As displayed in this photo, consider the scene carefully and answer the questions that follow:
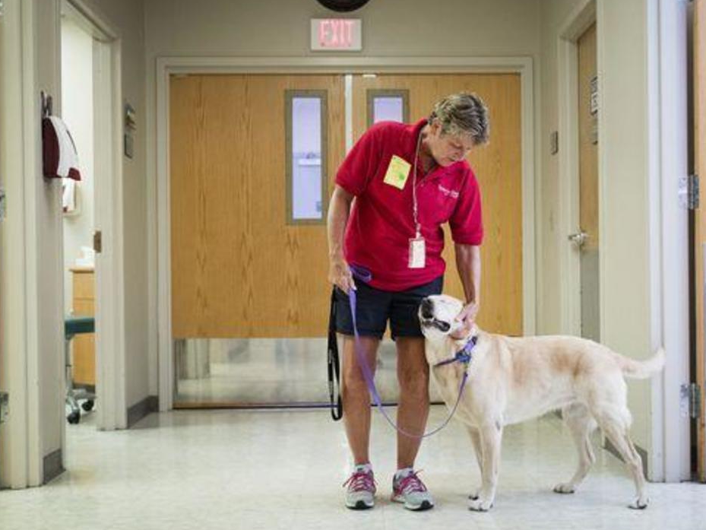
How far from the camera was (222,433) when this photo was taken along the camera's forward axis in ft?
14.1

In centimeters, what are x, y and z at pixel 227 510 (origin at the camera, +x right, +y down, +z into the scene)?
(-42, 81, 284)

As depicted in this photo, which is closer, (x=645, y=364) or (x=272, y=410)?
(x=645, y=364)

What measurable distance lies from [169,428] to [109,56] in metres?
1.96

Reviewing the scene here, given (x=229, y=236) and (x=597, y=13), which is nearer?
(x=597, y=13)

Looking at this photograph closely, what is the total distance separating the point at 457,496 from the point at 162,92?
3.07 m

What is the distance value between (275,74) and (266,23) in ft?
0.97

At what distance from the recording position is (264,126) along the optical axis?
16.4ft

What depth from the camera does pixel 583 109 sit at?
422 cm

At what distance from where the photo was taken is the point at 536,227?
4.95 meters

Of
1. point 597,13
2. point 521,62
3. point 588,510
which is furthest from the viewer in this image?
point 521,62

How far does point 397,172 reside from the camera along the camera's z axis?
270 cm

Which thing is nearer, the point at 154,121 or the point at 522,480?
the point at 522,480

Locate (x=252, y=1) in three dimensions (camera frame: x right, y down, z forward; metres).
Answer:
(-0.59, -1.54, 4.93)

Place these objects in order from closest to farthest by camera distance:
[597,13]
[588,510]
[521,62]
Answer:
[588,510]
[597,13]
[521,62]

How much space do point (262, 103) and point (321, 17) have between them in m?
0.61

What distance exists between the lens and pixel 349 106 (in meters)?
4.98

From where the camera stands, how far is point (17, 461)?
318cm

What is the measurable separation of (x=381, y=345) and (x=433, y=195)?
251 cm

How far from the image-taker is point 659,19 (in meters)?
3.06

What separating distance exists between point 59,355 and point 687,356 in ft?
8.06

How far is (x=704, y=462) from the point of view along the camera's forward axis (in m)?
3.06

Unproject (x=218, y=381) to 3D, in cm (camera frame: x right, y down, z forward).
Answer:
(-79, 69, 504)
